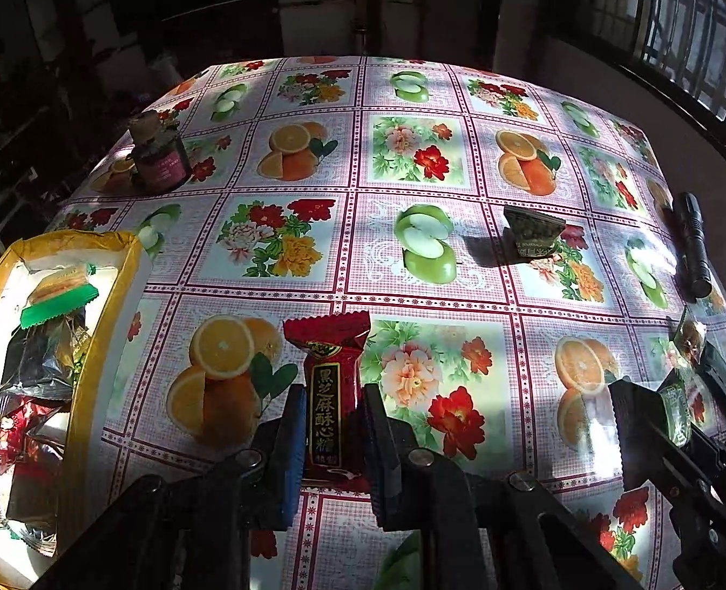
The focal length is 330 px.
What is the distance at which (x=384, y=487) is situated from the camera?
0.071 metres

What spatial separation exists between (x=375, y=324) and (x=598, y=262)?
23.1cm

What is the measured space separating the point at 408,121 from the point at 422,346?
9.96 inches

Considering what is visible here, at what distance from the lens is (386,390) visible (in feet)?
0.613

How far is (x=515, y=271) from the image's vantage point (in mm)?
243

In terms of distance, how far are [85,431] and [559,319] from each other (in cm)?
33.2

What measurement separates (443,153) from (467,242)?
0.378ft

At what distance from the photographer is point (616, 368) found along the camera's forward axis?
0.641 feet

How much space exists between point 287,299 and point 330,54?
2.277 metres

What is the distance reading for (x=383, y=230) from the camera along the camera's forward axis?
0.262m

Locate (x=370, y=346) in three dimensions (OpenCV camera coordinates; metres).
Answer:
(0.004, 0.032, 0.203)

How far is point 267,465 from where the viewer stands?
74 millimetres

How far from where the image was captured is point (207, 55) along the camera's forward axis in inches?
67.18

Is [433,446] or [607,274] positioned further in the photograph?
[607,274]

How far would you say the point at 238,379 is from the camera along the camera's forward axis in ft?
0.619

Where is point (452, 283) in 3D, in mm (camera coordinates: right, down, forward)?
(64, -8, 233)

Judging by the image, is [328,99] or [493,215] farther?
[328,99]

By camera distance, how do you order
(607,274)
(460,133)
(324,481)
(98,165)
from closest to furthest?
(324,481) < (607,274) < (460,133) < (98,165)

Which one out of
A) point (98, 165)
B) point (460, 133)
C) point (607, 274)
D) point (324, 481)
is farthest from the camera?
point (98, 165)

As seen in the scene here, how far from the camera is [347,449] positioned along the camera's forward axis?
105 millimetres

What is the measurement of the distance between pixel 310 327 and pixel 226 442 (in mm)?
98

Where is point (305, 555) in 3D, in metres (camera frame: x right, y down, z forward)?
(-0.026, 0.133, 0.130)

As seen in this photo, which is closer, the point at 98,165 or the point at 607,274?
the point at 607,274
